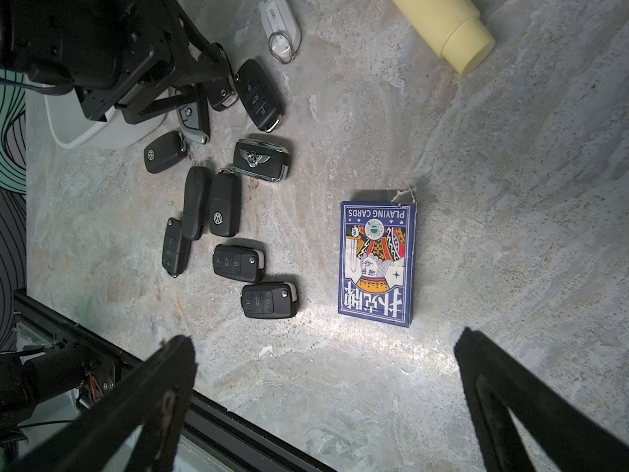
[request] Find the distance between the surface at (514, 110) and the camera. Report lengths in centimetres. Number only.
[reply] 19
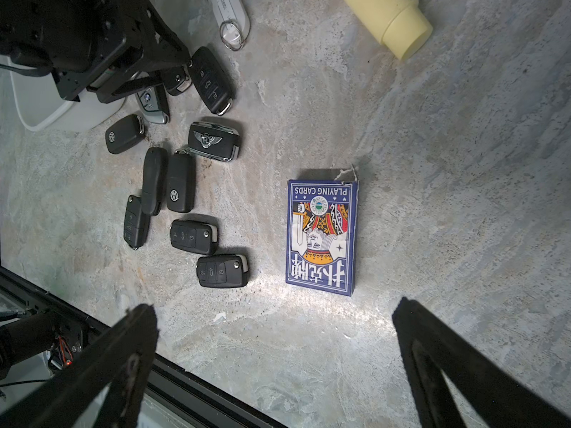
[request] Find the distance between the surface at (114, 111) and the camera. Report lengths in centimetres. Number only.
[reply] 32
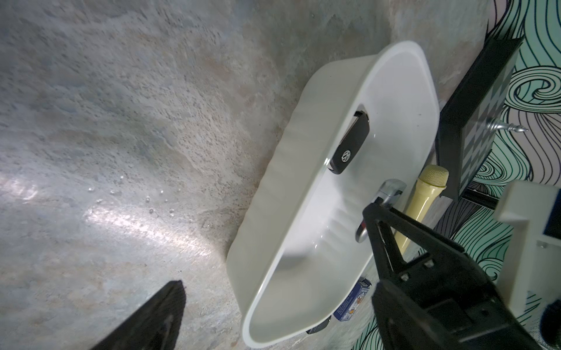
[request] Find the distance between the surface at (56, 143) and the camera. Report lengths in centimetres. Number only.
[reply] 10
